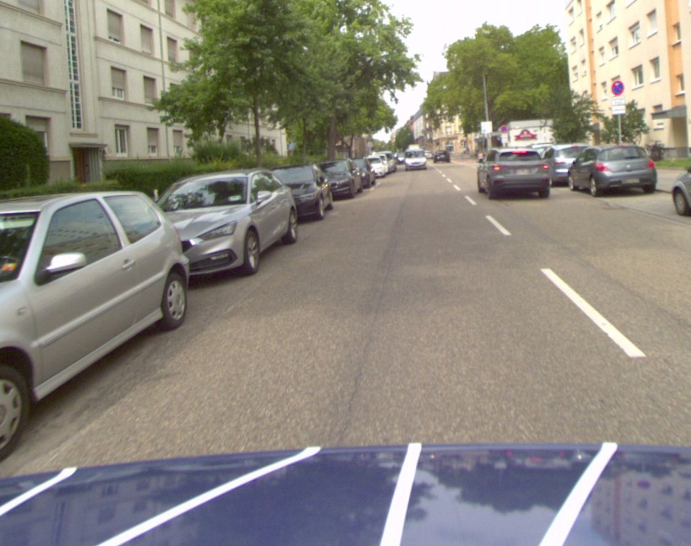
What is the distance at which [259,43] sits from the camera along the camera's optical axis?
22.1 m

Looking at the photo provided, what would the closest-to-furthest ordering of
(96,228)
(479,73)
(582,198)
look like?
(96,228) → (582,198) → (479,73)

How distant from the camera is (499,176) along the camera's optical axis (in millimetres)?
15146

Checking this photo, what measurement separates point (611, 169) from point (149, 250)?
13.5m

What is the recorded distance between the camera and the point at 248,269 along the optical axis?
8133 mm

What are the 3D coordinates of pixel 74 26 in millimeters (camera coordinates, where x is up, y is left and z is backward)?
(11404, 12448, -26680)

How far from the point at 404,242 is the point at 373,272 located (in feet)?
8.24

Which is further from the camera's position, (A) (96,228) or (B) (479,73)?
(B) (479,73)

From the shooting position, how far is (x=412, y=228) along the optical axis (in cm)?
1198

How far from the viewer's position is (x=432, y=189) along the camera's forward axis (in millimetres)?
22676

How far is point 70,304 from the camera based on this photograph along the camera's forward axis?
14.1ft

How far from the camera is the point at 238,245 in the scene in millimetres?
7836

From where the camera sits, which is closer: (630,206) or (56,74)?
(630,206)

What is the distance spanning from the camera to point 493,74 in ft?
230

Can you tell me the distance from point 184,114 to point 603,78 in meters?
32.7

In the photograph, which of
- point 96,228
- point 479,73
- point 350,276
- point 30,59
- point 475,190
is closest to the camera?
point 96,228

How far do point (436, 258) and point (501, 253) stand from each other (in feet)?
3.45

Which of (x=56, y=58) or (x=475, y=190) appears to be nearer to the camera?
(x=475, y=190)

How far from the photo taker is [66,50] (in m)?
26.4

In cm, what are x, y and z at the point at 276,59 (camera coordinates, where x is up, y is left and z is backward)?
(898, 288, -2359)

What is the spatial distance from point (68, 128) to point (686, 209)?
1001 inches

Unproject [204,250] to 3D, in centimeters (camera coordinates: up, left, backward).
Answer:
(33, 171, -753)

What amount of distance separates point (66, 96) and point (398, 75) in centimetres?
2569
